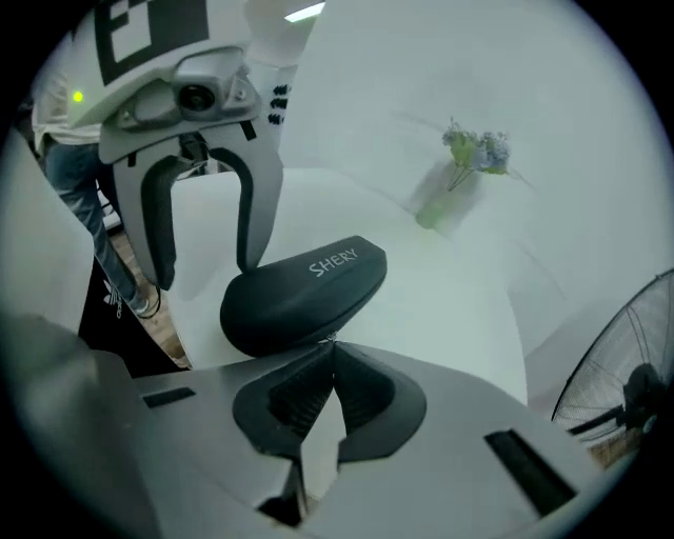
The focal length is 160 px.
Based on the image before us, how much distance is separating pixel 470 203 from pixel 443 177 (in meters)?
0.112

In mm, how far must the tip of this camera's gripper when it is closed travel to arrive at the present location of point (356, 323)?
61

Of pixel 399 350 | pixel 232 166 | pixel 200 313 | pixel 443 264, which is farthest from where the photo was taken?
pixel 443 264

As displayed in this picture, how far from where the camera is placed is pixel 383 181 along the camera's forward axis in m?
0.516

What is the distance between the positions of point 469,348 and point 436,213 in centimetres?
37.4

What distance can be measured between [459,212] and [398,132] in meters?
0.324

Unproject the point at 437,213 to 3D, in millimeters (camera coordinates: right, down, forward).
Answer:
(295, -154, 406)

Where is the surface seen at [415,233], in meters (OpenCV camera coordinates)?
(0.207, -0.086, 0.387)

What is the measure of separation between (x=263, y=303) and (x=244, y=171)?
8.9 centimetres

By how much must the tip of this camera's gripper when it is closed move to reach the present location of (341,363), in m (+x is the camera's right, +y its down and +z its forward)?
(0.010, 0.012, -0.011)

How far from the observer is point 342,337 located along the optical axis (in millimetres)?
145

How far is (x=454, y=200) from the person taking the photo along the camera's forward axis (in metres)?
0.396

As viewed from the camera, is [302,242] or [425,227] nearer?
[302,242]

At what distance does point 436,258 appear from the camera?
32.8cm

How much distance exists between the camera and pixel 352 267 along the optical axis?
13.3 cm

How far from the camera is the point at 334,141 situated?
55.5 cm

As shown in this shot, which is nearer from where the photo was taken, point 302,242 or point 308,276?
point 308,276

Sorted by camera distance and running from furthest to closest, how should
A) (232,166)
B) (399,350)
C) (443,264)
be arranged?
(443,264)
(399,350)
(232,166)

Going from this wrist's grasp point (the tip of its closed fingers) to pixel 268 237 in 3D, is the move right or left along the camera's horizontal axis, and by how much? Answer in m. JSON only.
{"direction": "left", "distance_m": 0.044}

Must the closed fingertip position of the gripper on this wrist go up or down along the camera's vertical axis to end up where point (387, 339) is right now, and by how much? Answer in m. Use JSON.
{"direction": "down", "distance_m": 0.025}

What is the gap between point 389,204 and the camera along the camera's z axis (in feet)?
1.595

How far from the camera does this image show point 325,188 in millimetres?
410

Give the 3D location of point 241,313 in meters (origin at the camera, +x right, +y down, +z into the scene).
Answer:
(-0.068, 0.034, 0.102)

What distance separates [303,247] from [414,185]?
0.455 meters

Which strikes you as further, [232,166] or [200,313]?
[200,313]

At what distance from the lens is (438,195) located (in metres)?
0.383

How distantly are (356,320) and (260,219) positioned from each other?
132mm
